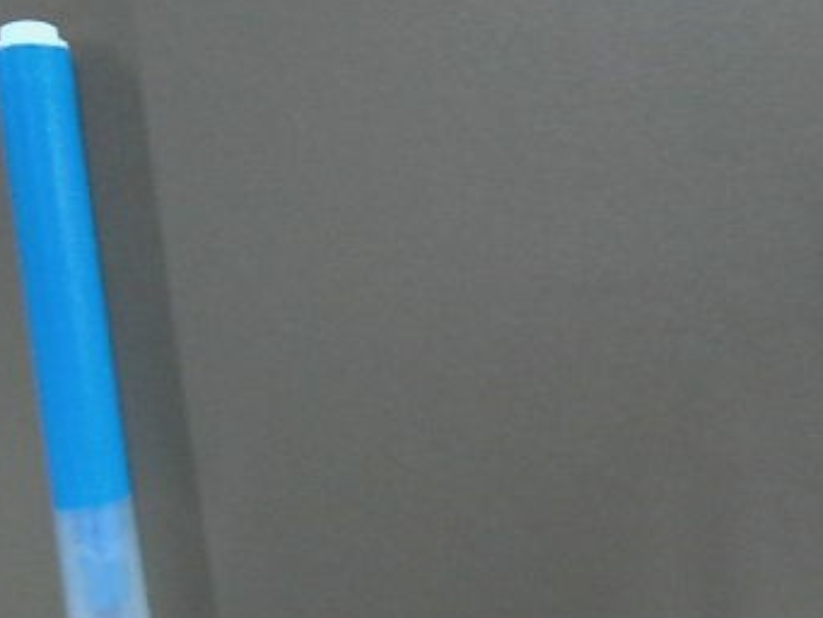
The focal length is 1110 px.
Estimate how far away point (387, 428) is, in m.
0.210
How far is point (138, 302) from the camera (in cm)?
21.5
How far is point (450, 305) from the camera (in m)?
0.212
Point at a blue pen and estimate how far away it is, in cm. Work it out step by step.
Pixel: (32, 59)
Edges: (34, 363), (113, 352)
Size in pixels = sqrt((113 - 34)**2 + (363 - 352)**2) = 80 px
Actual size ~ 1.4 cm
Depth = focal length * actual size / size in pixels = 1110 * 1.4 / 80 = 19.4 cm
